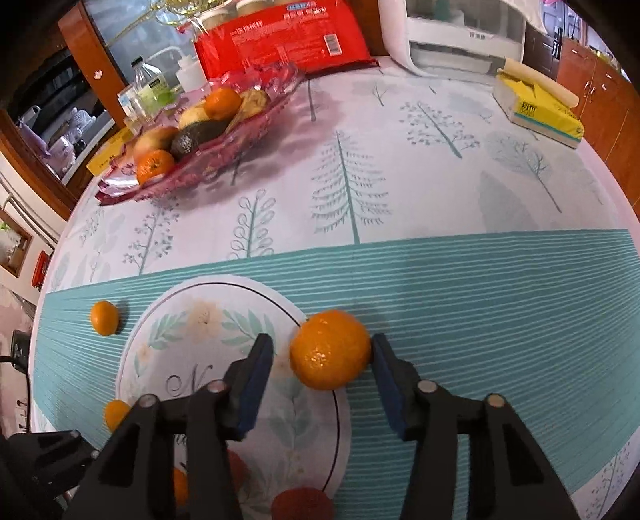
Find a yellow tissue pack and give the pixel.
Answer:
(536, 108)

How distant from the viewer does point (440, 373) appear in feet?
0.394

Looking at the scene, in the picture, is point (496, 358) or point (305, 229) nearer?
point (496, 358)

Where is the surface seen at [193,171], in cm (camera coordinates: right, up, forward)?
(-10.1, 8.3, 16.3)

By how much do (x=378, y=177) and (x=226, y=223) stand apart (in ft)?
0.449

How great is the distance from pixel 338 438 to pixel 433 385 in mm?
72

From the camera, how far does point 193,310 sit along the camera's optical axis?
6.58 inches

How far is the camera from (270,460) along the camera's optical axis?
0.113 metres

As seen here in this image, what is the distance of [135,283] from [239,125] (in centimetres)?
17.8

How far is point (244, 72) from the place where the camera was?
0.827 ft

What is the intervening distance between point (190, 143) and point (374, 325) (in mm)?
247

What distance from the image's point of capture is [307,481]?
105 mm

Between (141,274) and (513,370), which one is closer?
(513,370)

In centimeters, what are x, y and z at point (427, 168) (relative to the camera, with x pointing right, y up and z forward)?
(9.5, 9.5, 18.7)

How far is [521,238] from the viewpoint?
143mm

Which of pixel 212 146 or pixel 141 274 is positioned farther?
pixel 141 274

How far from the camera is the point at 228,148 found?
164 millimetres

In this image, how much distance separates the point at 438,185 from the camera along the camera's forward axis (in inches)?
6.97
